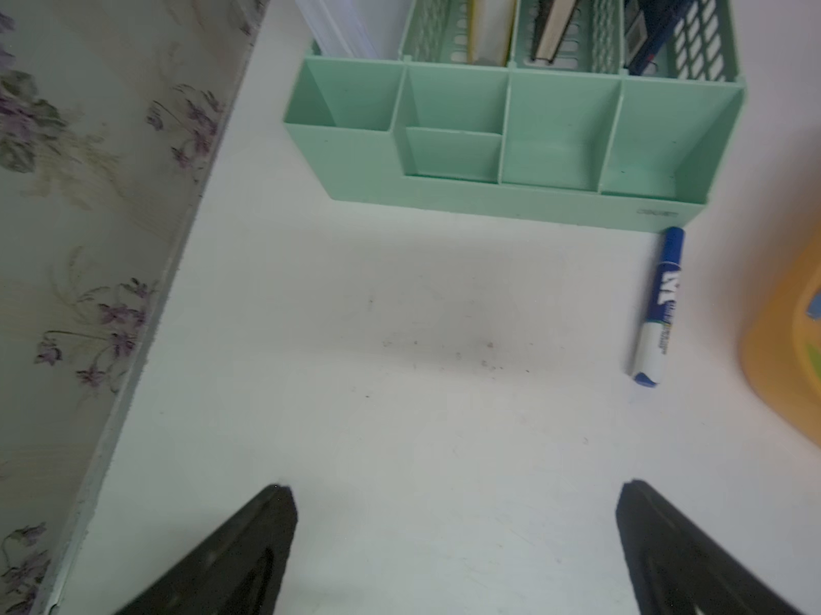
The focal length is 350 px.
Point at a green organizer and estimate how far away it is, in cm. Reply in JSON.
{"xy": [571, 142], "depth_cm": 29.9}
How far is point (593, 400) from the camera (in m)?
0.26
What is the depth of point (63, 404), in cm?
28.7
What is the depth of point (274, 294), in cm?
30.4
